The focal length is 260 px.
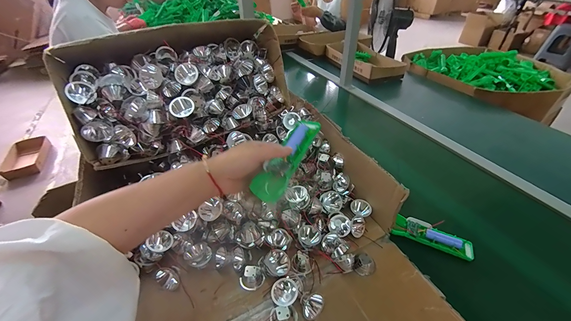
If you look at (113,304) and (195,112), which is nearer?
(113,304)

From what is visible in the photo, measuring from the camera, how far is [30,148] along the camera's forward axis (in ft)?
4.868

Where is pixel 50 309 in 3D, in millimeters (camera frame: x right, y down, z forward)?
(-194, 122, 210)

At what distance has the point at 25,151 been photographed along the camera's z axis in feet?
4.812

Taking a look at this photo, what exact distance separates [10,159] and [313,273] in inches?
71.90

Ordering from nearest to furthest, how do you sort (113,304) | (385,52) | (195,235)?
(113,304), (195,235), (385,52)

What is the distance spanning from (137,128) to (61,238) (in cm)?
25.7

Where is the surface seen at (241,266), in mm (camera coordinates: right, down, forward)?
(-80, 190, 457)

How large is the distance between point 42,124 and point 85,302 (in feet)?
6.960

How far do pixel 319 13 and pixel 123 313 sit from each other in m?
1.639

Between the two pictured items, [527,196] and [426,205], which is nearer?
[527,196]

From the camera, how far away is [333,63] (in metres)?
1.269

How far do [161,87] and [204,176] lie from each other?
0.257 metres

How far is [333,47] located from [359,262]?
3.491ft

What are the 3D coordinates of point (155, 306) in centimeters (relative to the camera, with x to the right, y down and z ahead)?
(-20.5, 22.9, 40.2)

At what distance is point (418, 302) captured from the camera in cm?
42.2

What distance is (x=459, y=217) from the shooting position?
661 mm

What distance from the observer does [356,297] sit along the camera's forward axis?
43.3cm

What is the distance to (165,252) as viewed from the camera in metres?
0.453

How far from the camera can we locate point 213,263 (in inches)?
17.96

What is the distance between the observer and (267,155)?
348mm

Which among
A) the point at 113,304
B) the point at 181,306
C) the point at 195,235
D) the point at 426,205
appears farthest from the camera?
the point at 426,205

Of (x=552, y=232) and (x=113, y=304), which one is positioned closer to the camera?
(x=113, y=304)
